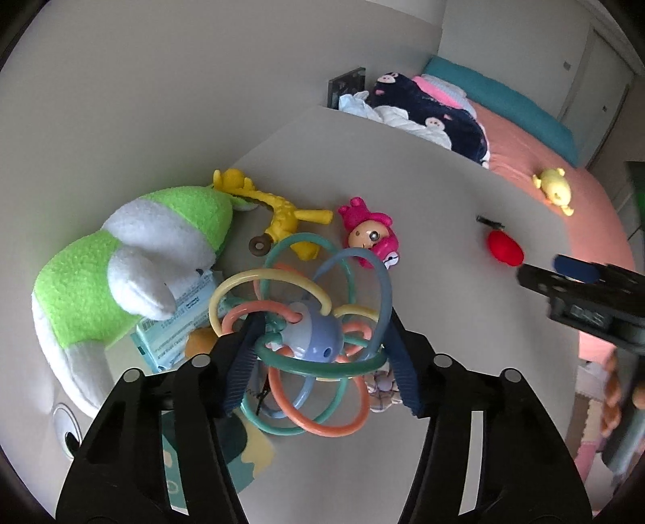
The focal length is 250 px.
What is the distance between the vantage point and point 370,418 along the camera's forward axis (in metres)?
0.15

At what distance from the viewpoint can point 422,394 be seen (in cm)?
6.6

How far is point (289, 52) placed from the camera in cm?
25.3

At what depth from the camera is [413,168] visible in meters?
0.29

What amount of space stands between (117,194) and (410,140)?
37.9cm

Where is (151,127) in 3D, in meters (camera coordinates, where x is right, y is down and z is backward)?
(-0.151, -0.114, -0.157)

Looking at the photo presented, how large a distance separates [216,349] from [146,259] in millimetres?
70

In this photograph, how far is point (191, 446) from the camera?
0.04 meters

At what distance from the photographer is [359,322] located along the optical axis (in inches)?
5.61

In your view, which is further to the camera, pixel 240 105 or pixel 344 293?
pixel 240 105

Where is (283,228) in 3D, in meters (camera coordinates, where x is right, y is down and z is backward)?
(-0.032, -0.024, -0.195)

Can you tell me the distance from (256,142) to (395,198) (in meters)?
0.19

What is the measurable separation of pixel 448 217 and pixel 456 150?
298mm

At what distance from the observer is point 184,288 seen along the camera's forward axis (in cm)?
14.7

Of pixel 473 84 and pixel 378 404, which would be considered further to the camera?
pixel 473 84

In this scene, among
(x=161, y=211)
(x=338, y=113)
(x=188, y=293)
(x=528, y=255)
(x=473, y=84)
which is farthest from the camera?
(x=473, y=84)

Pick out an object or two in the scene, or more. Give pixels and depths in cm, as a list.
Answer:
- yellow giraffe teether (278,210): 20.5 cm
- blue tissue pack (177,331): 14.9 cm
- white table (464,323): 18.5 cm
- small crumpled wrapper (381,391): 14.2 cm

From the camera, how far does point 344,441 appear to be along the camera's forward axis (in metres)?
0.14
